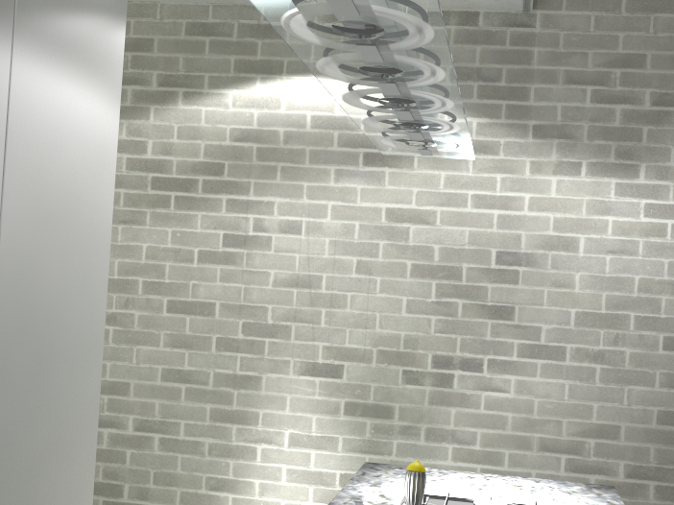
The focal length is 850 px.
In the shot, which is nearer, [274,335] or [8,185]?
[8,185]

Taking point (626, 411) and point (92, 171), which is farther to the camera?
point (626, 411)

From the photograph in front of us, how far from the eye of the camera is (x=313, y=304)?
4.21 metres

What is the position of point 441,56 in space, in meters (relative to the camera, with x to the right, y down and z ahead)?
(0.19, -0.35, 1.53)

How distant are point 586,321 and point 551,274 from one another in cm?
27

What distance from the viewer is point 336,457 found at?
13.6 ft

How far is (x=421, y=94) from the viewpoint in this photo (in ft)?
6.02

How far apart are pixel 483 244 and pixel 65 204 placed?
197 centimetres

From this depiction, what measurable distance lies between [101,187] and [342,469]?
1.85 metres

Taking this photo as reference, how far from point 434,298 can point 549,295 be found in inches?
21.6

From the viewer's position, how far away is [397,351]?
411 cm

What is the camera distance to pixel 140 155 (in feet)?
14.5

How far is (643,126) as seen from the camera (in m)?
3.94

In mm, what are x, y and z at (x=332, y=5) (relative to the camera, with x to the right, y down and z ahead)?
(-5, -371, 1304)

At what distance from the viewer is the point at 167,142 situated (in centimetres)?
440

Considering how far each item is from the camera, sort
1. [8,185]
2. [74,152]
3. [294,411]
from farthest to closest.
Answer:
[294,411]
[74,152]
[8,185]

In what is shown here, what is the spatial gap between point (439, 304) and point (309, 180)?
0.89 m

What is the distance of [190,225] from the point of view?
4359 millimetres

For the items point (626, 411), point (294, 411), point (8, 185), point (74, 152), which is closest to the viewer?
point (8, 185)

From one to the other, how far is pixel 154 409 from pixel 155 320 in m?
0.45

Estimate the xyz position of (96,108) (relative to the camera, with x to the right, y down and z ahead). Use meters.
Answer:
(-0.84, -0.50, 3.09)

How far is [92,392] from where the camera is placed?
316 centimetres

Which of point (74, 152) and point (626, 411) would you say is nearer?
point (74, 152)
